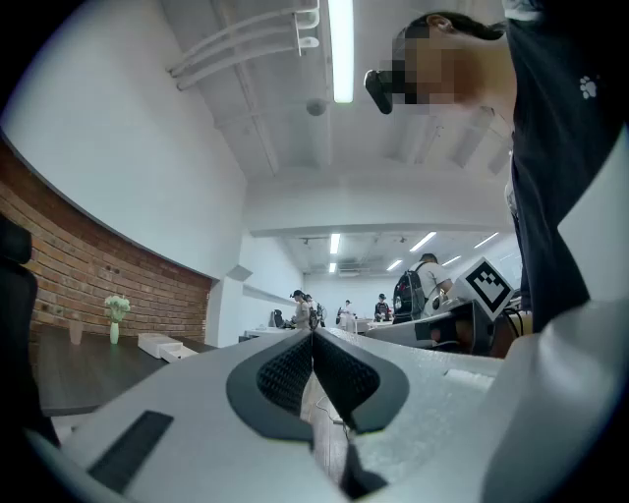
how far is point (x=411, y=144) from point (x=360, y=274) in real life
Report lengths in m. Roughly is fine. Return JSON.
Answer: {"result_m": 4.7}
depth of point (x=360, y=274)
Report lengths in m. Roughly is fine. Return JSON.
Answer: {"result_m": 5.7}
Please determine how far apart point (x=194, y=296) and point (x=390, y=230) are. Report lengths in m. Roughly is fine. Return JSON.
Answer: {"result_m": 2.6}
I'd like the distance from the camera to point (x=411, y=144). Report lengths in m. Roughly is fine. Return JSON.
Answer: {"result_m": 1.8}
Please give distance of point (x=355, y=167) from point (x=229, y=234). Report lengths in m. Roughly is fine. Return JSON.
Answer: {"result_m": 2.2}
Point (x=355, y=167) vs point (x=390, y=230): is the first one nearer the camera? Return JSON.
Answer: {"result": false}
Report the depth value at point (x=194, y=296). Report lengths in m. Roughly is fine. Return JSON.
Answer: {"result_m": 1.3}
